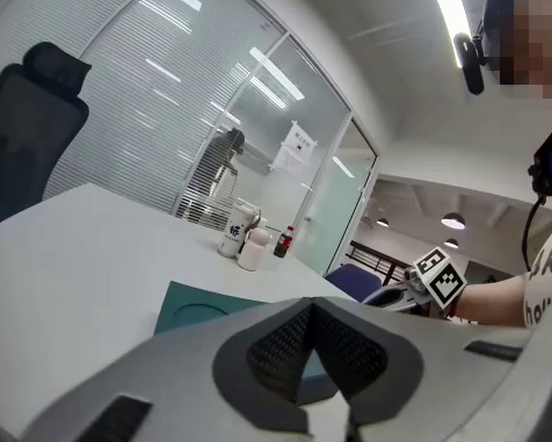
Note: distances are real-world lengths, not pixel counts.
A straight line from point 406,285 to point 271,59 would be 1689mm long.
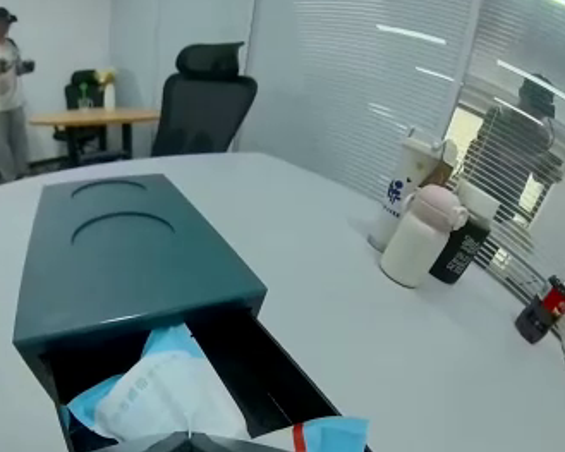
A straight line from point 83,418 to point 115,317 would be 56mm long.
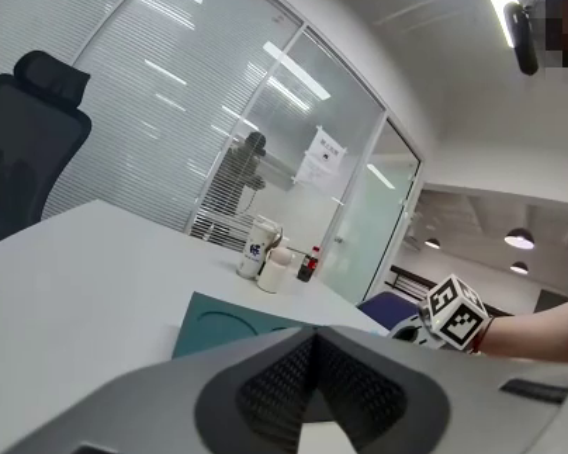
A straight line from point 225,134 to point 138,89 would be 582mm long.
